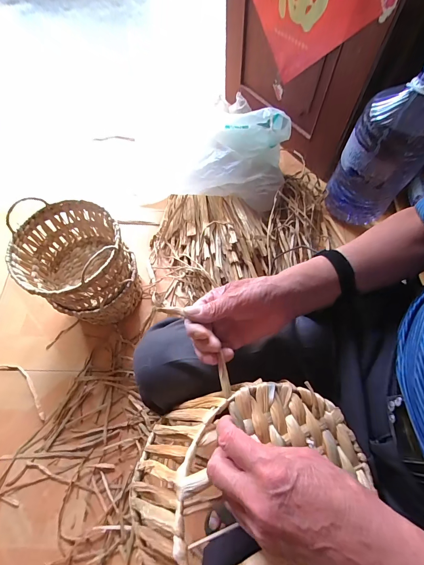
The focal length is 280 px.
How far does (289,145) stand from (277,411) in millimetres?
1068

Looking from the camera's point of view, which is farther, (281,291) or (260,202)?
(260,202)

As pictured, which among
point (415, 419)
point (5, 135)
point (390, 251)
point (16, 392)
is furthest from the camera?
point (5, 135)

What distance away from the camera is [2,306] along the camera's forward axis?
94.1cm

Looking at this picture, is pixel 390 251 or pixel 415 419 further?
pixel 390 251

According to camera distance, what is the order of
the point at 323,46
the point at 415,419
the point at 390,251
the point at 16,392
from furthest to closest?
the point at 323,46 > the point at 16,392 > the point at 390,251 > the point at 415,419

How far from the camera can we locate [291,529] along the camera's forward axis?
20.7 centimetres

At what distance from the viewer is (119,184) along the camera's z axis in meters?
1.48

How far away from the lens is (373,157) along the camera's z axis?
31.43 inches

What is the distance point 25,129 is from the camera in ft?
5.16

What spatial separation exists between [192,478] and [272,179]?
0.92 m

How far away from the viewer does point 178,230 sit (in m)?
0.99

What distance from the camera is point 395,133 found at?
74.6cm

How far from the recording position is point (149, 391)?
1.306 feet

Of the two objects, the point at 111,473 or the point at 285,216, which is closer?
the point at 111,473

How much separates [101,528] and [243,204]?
975mm

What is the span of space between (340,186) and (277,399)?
86.5cm

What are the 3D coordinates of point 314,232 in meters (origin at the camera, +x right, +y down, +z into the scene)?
(0.354, -0.172, 0.975)

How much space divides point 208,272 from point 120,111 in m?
1.08

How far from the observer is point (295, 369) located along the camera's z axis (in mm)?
387

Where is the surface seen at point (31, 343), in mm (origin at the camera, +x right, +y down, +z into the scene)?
(-568, 193, 891)

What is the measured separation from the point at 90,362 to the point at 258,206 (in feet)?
2.44

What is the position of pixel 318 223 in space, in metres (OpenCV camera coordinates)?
(0.382, -0.212, 1.009)
